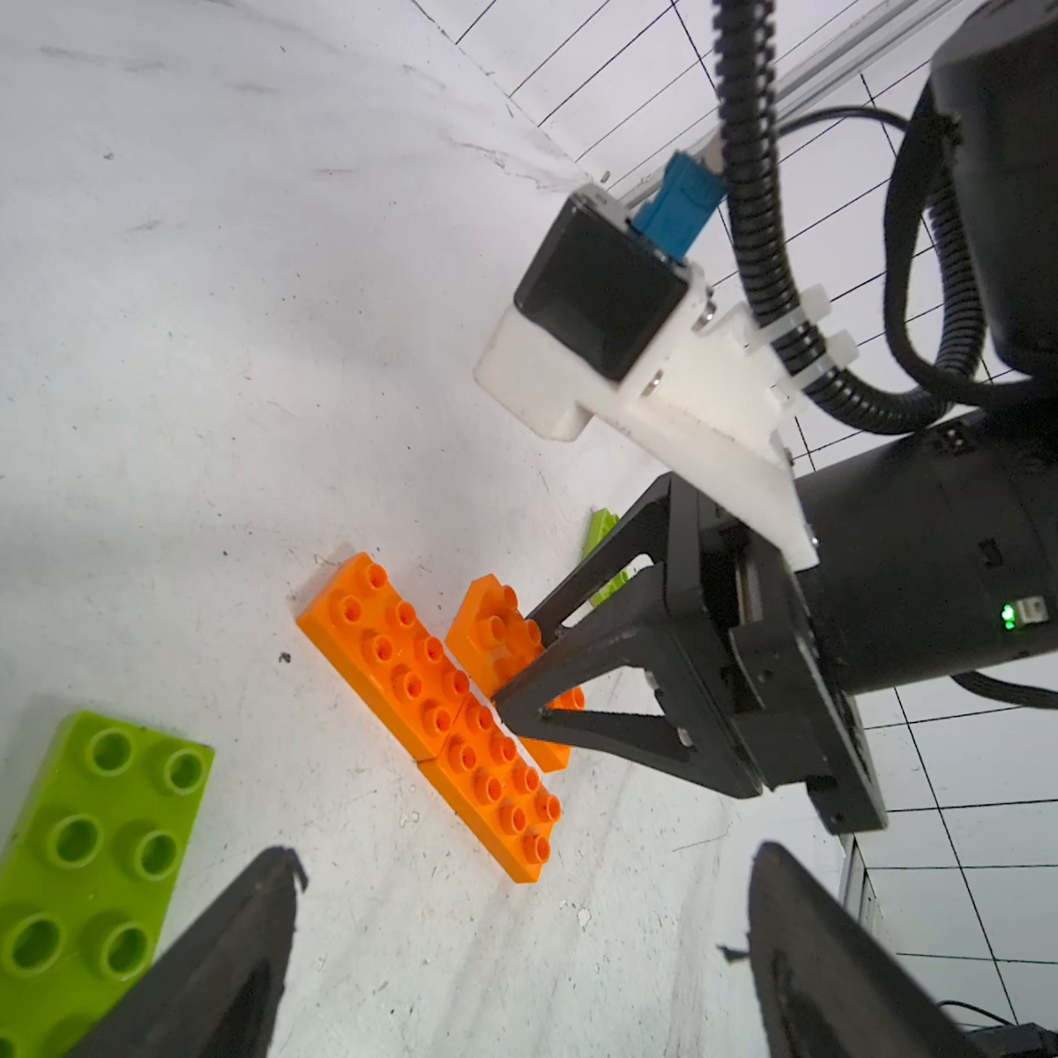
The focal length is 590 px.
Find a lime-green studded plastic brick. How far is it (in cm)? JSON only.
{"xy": [61, 942], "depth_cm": 10.9}
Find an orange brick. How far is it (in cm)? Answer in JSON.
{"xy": [367, 629], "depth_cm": 19.2}
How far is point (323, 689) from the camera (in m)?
0.18
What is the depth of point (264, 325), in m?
0.21
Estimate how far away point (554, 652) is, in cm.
18.0
